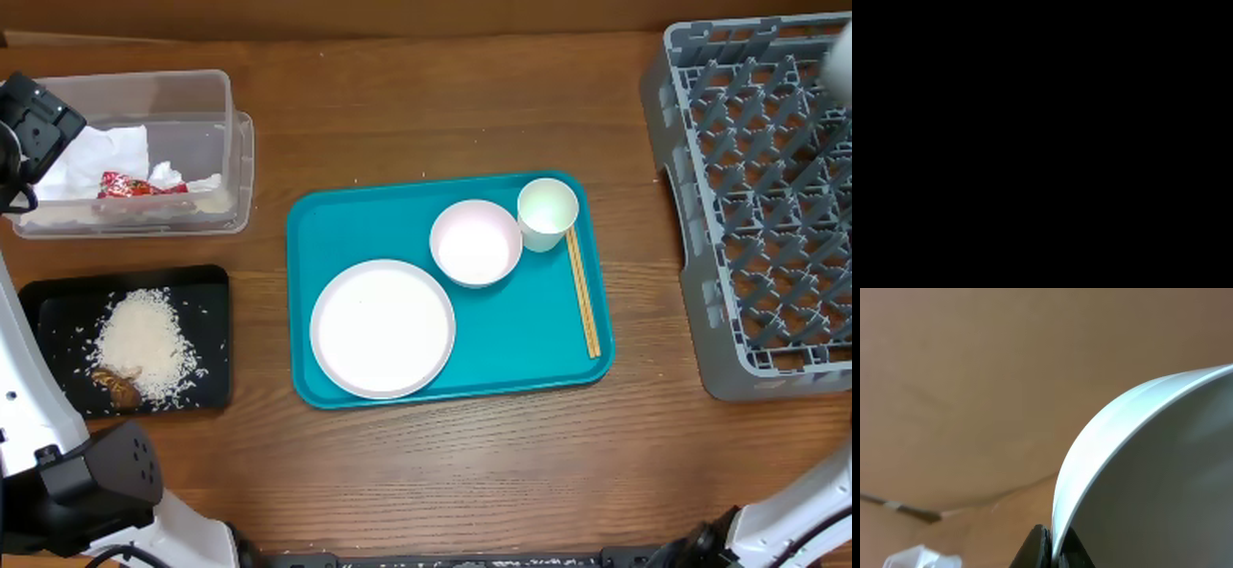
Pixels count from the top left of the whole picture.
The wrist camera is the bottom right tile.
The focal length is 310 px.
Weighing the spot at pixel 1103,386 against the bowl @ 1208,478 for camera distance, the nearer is the bowl @ 1208,478.
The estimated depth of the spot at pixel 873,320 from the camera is three hundred sixty-nine millimetres.
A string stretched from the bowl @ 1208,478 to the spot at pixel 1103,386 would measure two hundred eighty millimetres.
